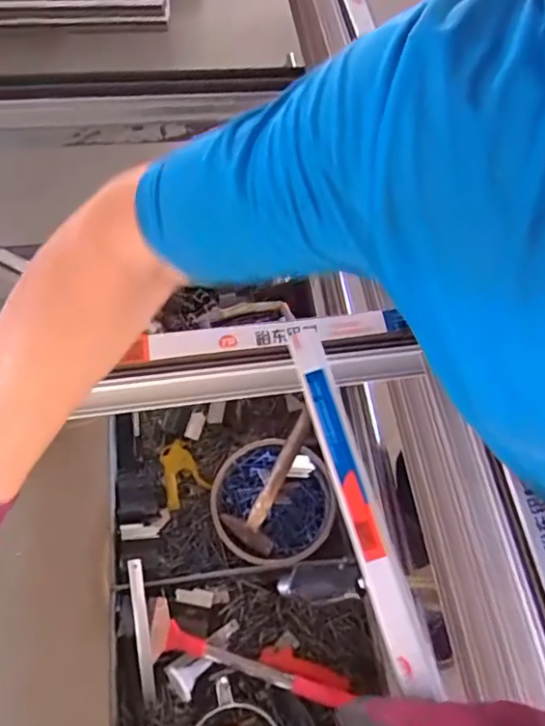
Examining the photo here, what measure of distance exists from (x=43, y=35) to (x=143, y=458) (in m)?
1.999

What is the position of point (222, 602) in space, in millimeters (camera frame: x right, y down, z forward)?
(-81, 385, 916)

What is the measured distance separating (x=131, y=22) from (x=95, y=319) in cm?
230.4

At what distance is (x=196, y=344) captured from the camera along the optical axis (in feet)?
1.736

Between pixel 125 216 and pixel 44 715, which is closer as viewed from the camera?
pixel 125 216

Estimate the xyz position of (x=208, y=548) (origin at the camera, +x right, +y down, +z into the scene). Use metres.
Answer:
(-0.108, 0.314, 0.965)

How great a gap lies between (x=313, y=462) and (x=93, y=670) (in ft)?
2.672

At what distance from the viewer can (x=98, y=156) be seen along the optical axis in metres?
1.079

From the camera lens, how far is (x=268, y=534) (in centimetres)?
93.2

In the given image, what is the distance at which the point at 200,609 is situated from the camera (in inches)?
35.47

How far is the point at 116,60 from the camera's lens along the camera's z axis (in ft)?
7.638

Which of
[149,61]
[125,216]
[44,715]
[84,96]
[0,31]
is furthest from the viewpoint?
[149,61]

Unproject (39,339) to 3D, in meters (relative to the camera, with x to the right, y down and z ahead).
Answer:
(-0.170, -0.017, 0.412)

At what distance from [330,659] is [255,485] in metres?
0.297

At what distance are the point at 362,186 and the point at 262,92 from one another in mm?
863

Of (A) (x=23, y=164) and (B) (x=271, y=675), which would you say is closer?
(B) (x=271, y=675)

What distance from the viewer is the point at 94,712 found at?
1.281 meters

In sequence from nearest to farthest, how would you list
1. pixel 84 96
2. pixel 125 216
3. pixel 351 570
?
pixel 125 216
pixel 351 570
pixel 84 96

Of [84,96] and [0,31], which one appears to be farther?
[0,31]

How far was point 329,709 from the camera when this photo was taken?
2.845ft

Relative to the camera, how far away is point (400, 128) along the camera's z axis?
0.257 metres

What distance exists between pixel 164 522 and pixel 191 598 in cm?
13.8

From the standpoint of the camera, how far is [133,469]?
1.007 m
